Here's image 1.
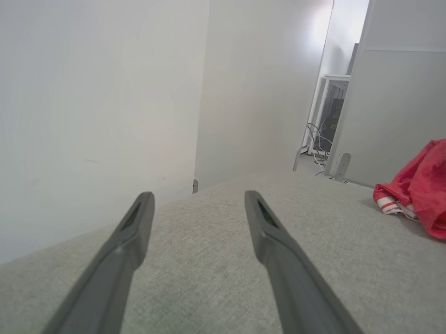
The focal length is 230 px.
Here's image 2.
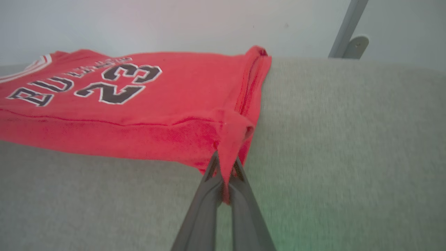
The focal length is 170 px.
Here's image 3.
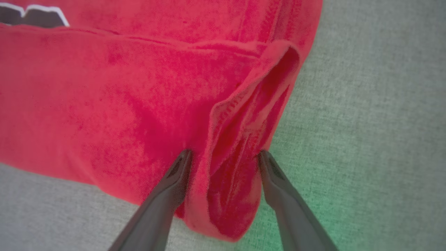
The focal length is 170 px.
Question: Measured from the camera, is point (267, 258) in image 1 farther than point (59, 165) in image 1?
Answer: no

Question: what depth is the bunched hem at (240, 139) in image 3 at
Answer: 9.3 centimeters

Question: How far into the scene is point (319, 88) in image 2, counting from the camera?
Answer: 20.9 centimeters

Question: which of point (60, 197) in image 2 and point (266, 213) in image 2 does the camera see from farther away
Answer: point (60, 197) in image 2

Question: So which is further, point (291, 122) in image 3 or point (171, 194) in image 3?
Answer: point (291, 122) in image 3

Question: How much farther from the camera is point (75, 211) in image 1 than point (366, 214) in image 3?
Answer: 24.2 centimeters

